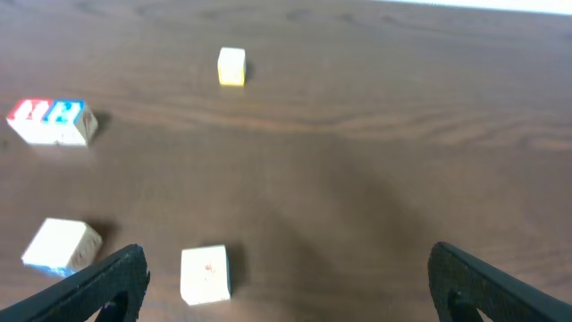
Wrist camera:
What is the forward (approach-axis) distance from the jaw tips to the block at pixel column 64, row 246?
(a) 12.7 cm
(b) 8.2 cm
(b) 8.2 cm

Which way should the end effector shift to line up with the block at pixel column 64, row 246, left or right?
(a) right
(b) left
(b) left

